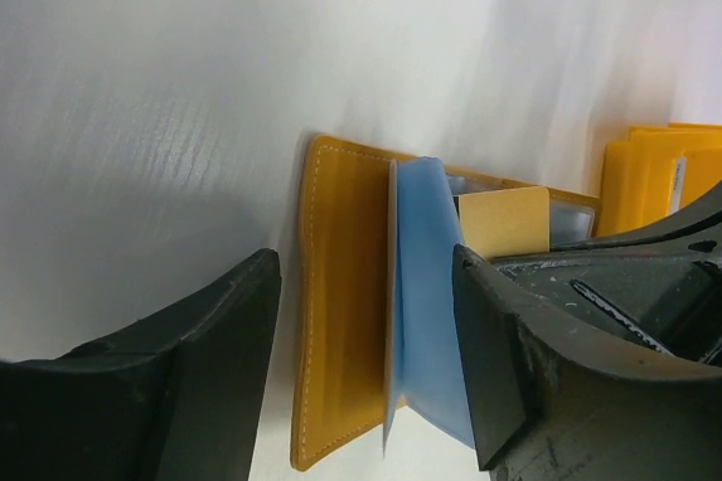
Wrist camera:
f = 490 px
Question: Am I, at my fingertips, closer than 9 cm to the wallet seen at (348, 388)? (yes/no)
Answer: Yes

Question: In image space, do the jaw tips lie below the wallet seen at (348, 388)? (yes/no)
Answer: No

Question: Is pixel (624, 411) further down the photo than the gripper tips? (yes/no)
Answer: Yes

